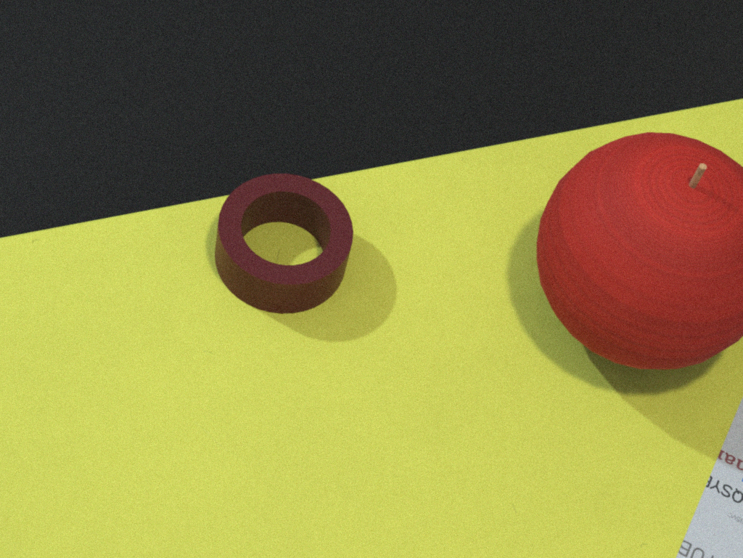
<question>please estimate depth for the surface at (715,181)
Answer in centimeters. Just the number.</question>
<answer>48.1</answer>
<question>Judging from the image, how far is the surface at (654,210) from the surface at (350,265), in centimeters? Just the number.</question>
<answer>11.8</answer>
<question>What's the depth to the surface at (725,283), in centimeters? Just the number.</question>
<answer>47.3</answer>
